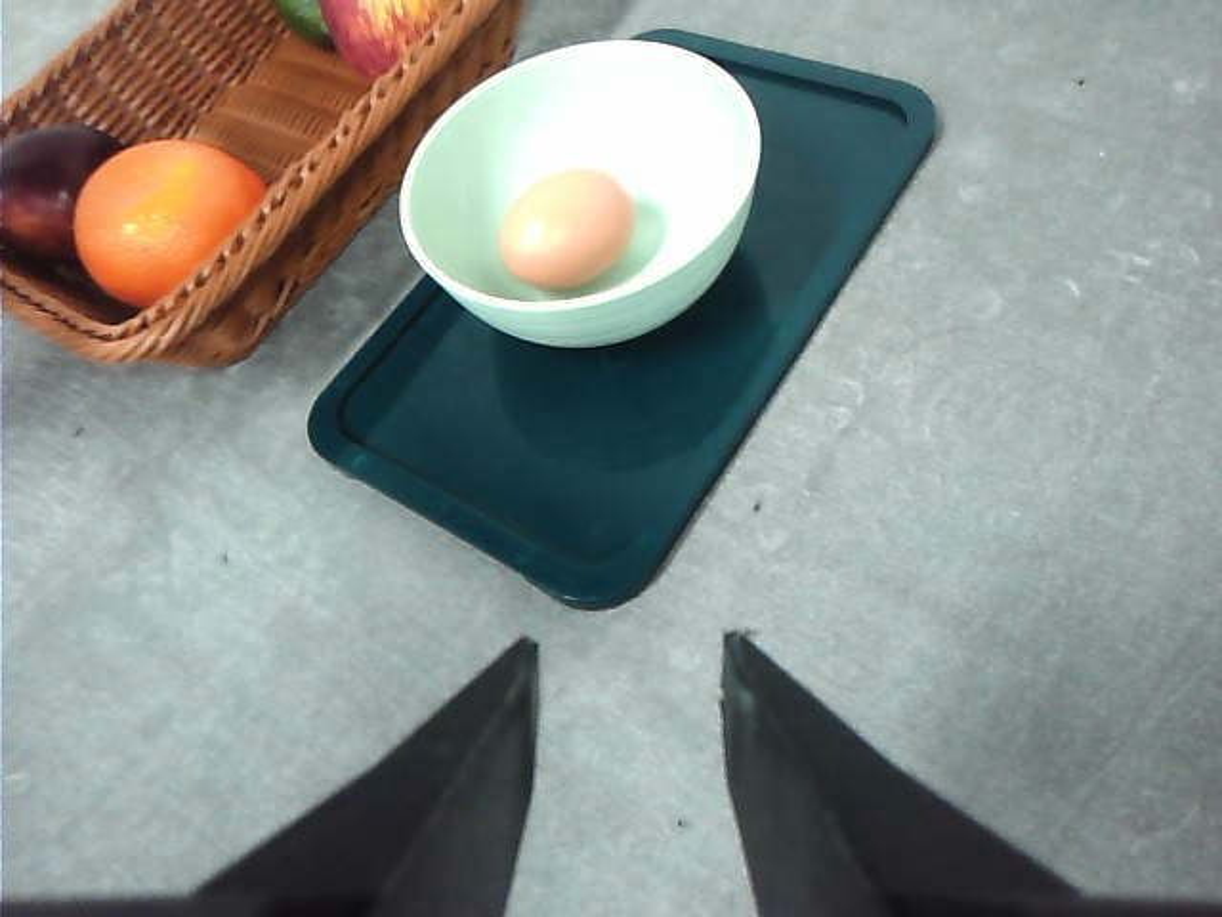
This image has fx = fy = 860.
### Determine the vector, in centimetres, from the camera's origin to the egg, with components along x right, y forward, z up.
(-2.3, 32.6, 8.5)

